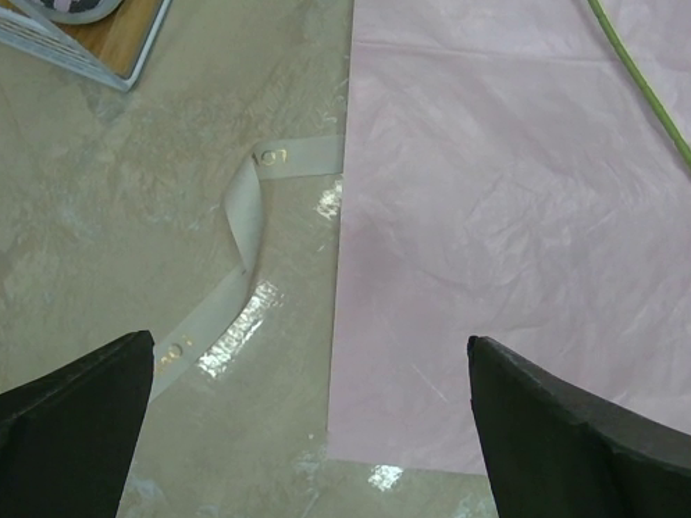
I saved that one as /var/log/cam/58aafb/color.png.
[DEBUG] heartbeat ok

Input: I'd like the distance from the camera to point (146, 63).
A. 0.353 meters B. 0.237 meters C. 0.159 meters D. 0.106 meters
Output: A
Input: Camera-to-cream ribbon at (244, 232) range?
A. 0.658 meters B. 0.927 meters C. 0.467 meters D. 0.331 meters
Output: D
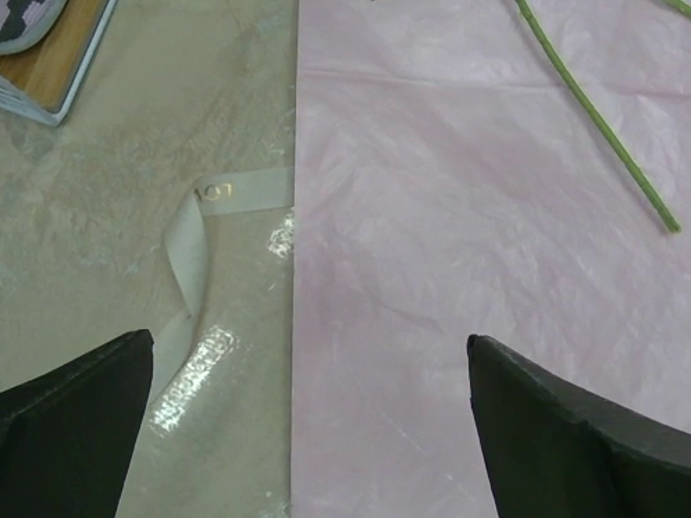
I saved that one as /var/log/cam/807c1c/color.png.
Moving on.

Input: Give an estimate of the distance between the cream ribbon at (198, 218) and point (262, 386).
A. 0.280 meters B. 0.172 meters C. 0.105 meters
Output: C
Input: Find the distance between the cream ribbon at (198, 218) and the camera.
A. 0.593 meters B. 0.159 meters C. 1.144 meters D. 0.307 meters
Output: D
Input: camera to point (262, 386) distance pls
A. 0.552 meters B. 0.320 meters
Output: B
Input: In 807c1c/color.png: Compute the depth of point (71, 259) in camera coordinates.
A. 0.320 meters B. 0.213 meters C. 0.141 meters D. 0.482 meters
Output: A
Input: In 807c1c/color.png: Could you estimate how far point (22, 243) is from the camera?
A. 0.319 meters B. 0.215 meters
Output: A
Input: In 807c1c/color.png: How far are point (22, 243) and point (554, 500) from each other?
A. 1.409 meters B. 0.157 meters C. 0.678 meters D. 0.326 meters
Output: D
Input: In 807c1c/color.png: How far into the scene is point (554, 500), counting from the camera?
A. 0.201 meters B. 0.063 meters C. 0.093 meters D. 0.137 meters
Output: C
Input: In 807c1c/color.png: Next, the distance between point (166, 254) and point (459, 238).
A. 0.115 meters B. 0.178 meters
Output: B
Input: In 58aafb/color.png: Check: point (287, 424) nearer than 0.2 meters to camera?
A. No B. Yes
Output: A
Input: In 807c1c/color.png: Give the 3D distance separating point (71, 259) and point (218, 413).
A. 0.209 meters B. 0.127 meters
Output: B
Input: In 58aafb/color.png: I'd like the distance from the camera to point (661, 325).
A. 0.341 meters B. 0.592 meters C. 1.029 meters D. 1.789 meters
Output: A
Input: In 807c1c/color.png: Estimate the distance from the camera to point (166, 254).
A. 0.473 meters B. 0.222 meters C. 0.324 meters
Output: C
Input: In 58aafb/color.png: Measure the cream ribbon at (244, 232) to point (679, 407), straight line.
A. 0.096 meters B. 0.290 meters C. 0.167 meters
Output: B
